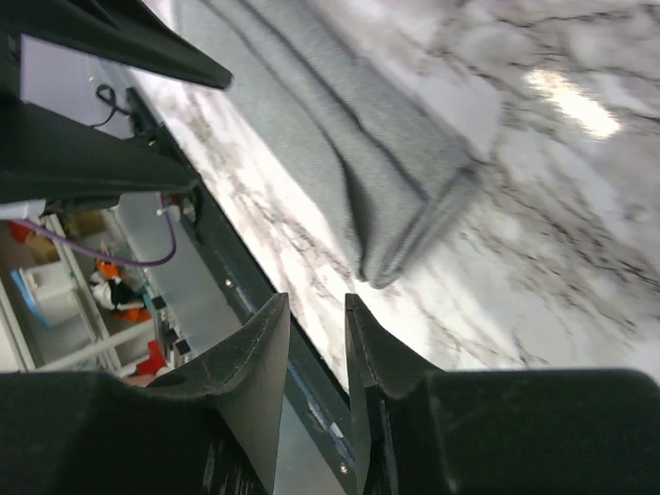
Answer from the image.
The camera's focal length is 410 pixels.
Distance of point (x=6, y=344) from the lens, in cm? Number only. 184.6
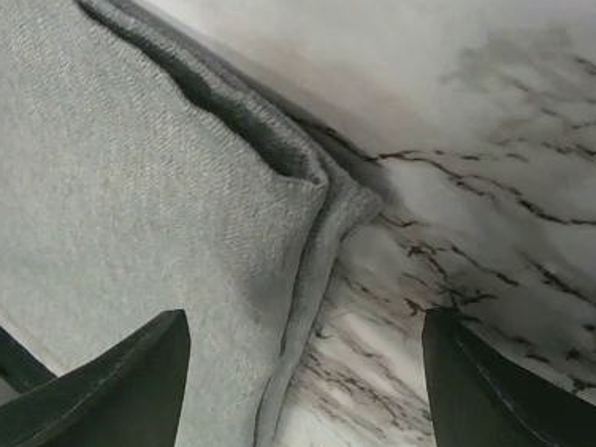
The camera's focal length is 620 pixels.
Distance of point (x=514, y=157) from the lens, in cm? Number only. 11.0
